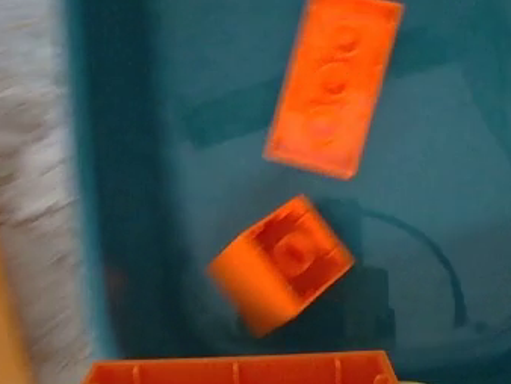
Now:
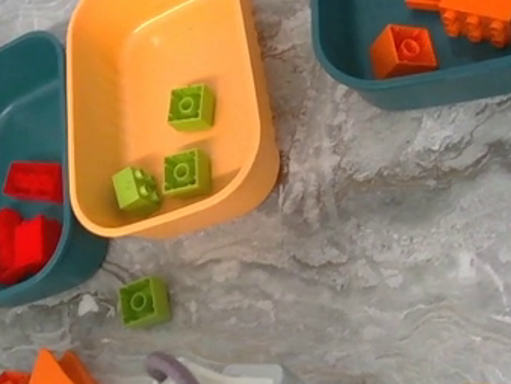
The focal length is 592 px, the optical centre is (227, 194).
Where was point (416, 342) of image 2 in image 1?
out of view
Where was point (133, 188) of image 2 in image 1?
out of view
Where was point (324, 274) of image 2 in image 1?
out of view
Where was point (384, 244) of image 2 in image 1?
out of view
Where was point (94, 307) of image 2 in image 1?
out of view
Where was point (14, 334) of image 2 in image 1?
out of view
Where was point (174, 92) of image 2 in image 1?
out of view
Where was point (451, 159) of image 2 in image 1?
out of view
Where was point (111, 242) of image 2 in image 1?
out of view
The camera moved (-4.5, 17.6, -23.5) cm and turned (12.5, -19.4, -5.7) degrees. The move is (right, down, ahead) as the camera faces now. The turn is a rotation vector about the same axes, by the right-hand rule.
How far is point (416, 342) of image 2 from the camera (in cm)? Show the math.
Match in image 1: out of view, so can't triangulate
Estimated depth ≈ 36.8 cm
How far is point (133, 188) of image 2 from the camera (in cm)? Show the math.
Match in image 1: out of view, so can't triangulate
Estimated depth ≈ 46.9 cm
